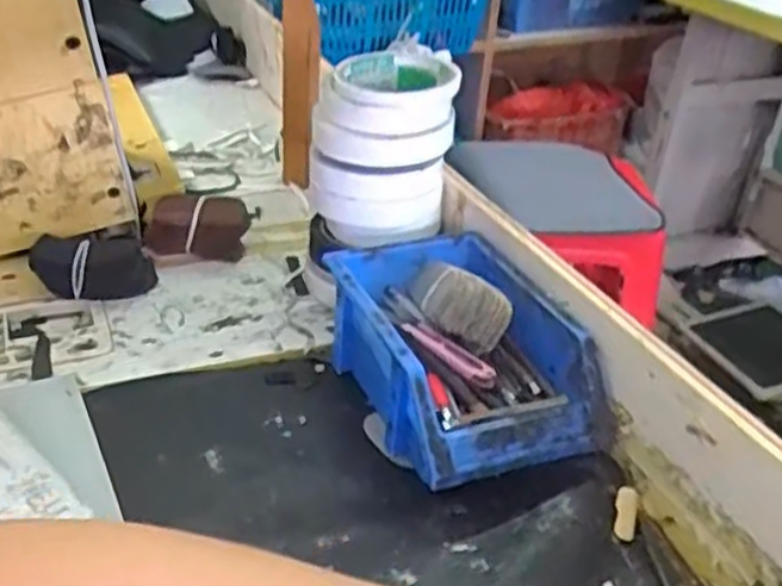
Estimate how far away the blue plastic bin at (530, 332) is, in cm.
54.0
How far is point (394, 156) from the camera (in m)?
0.582
